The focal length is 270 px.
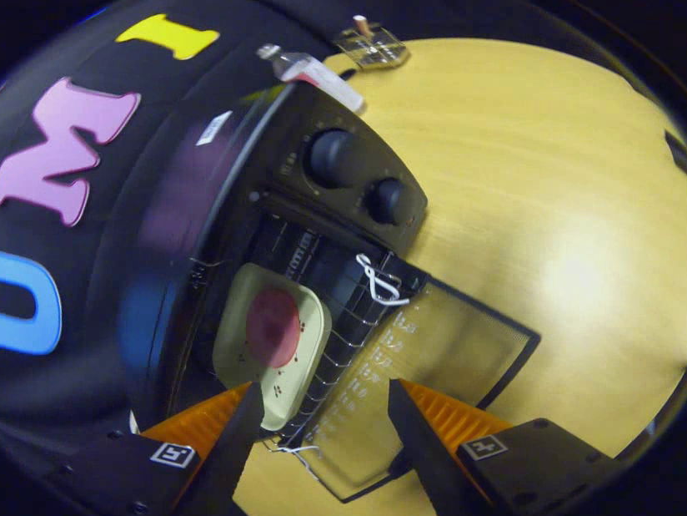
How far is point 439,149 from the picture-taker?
27.2cm

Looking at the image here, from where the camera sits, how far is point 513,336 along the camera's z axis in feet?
0.608

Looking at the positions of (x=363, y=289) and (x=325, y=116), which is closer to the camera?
(x=325, y=116)

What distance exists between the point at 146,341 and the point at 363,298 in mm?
163

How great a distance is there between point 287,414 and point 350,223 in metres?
0.191

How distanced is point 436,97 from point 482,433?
39.4 centimetres

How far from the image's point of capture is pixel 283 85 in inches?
4.24

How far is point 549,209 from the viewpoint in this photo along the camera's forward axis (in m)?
0.187

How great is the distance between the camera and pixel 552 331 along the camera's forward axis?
0.546 ft

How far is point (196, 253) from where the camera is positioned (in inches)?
4.42

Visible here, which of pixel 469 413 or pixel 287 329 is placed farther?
pixel 287 329

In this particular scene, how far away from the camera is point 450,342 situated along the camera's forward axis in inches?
8.56

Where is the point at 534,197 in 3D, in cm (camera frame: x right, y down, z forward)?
(17.4, -6.6, 19.8)

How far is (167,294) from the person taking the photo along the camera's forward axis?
0.120 m

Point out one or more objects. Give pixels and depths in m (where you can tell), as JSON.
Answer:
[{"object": "clear bottle", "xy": [314, 74]}, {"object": "wire rack", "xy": [338, 346]}, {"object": "cream square plate", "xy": [248, 350], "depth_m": 0.247}, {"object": "light wooden table", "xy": [530, 176], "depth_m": 0.202}, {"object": "small flat gadget", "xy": [370, 45]}, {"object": "black toaster oven", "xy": [279, 176], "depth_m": 0.124}]

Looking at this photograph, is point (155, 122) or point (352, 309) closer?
point (352, 309)

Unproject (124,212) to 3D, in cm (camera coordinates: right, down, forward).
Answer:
(-49.4, -13.4, 47.0)

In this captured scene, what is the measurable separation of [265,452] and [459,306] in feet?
1.182
